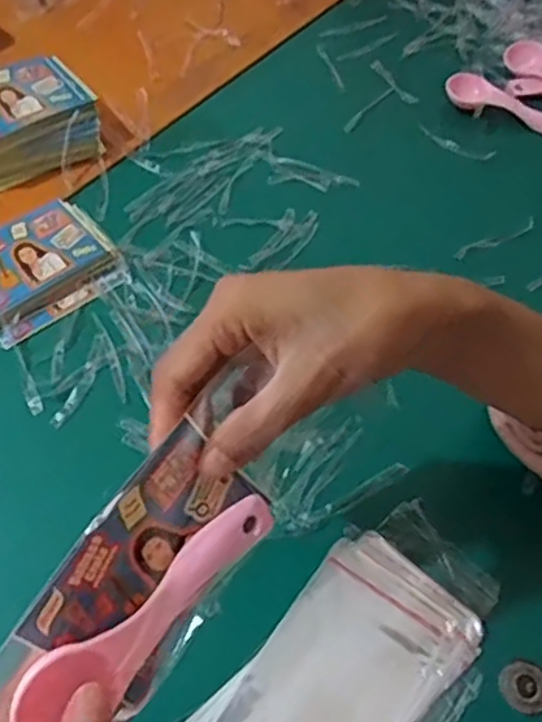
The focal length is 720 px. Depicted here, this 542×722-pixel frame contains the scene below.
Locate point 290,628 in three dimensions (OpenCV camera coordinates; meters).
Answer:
(0.010, 0.132, 0.354)

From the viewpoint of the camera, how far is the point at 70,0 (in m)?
0.626

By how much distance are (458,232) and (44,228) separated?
0.335 meters

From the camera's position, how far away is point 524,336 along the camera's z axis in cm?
29.6

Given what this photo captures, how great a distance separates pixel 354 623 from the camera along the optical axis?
14.01 inches

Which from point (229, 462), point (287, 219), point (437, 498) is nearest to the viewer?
point (229, 462)

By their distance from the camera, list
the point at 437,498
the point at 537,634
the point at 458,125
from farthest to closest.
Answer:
the point at 458,125 → the point at 437,498 → the point at 537,634

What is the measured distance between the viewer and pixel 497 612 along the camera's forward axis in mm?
366

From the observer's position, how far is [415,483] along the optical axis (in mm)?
402

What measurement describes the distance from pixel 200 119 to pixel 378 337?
1.224ft

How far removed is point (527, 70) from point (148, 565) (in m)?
0.536

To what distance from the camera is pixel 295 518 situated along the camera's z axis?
0.390m

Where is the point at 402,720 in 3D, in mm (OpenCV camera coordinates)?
(62, 169, 336)

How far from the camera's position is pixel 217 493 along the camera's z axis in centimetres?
27.7

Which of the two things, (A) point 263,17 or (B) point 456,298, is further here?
(A) point 263,17

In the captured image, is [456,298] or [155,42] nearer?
[456,298]

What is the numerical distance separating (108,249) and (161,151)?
0.350ft

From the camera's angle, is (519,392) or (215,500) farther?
(519,392)

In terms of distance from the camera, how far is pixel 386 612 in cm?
35.9

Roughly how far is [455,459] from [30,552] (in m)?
0.238

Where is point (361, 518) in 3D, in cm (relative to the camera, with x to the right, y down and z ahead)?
(5.1, 8.8, 40.1)

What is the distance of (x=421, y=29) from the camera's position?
0.650 meters

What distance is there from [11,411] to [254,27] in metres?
0.404
